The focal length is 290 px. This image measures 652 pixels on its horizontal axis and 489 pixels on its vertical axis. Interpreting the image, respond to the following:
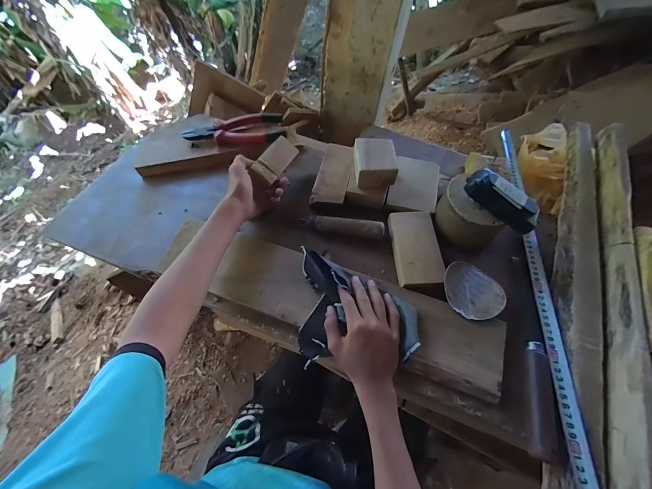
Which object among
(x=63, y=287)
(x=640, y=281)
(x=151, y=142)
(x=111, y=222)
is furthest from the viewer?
(x=63, y=287)

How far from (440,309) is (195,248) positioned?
0.336 m

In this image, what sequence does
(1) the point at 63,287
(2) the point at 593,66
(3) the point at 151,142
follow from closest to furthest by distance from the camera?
(3) the point at 151,142, (2) the point at 593,66, (1) the point at 63,287

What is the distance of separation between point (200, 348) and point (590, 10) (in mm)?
2421

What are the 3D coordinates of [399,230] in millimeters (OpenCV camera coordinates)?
(116, -21, 449)

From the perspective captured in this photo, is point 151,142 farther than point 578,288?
Yes

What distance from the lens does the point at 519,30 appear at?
5.042ft

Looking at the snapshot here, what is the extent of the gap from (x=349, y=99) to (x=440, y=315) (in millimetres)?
591

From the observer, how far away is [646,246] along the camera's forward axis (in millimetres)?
425

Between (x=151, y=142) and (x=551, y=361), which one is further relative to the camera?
(x=151, y=142)

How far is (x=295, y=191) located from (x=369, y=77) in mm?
357

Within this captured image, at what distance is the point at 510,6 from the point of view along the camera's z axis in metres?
1.574

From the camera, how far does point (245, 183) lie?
1.406 feet

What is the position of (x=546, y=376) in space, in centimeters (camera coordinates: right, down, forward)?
(27.2, 16.2, 35.1)

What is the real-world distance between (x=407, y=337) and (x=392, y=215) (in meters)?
0.197

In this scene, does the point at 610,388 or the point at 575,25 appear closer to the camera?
the point at 610,388

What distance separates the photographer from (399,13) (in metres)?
0.553

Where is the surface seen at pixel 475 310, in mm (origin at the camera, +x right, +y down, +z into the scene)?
(206, 92, 394)

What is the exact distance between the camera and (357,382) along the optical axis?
33.9 centimetres

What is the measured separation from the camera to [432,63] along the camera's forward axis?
6.399ft

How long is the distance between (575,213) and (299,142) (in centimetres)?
50.1

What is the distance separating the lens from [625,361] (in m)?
0.350

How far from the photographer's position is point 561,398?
340 millimetres
